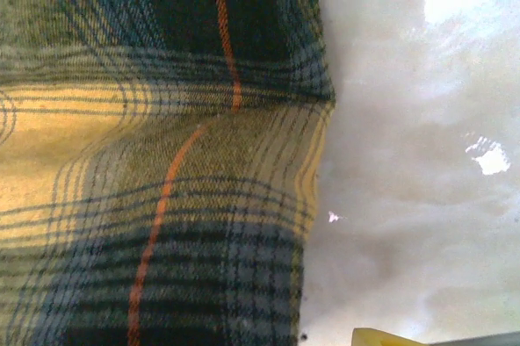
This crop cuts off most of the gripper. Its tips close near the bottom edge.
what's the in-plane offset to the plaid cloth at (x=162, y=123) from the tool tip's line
left by 3.6 centimeters; up by 5.2 centimeters
